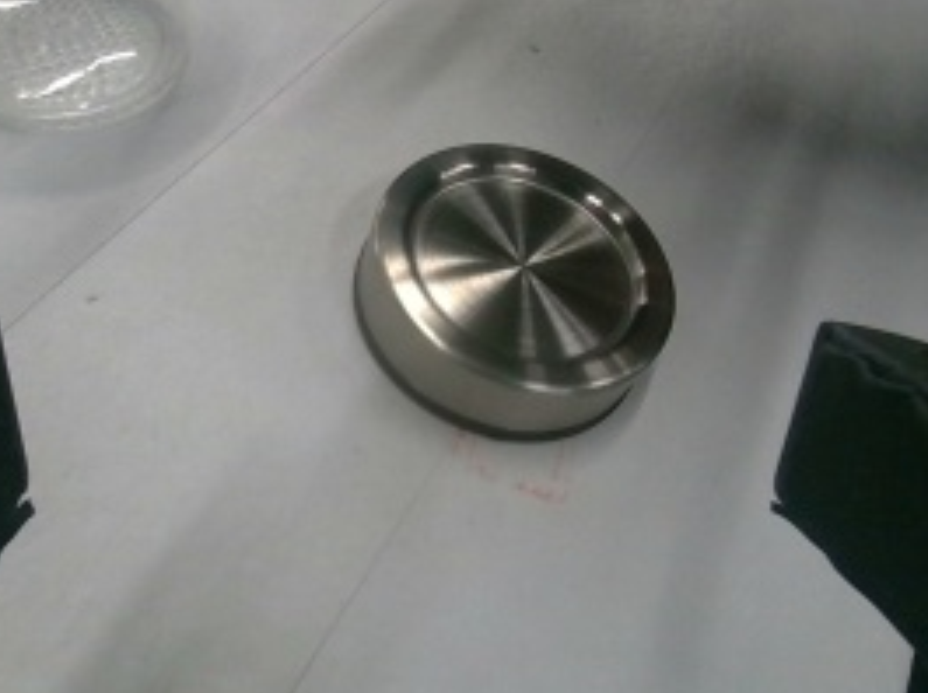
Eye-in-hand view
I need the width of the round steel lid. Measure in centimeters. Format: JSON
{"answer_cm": 7}
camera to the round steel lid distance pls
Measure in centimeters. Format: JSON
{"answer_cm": 17}
